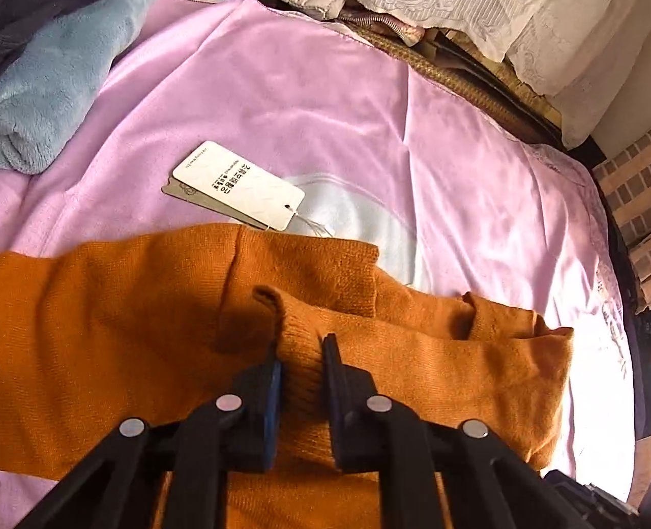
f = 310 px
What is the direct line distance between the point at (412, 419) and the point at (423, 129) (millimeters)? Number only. 334
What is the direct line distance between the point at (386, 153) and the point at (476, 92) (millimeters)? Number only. 411
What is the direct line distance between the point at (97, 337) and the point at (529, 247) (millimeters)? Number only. 429
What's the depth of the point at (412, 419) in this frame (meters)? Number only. 0.070
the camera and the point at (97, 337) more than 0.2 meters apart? No.
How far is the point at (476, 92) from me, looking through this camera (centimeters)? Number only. 50.4
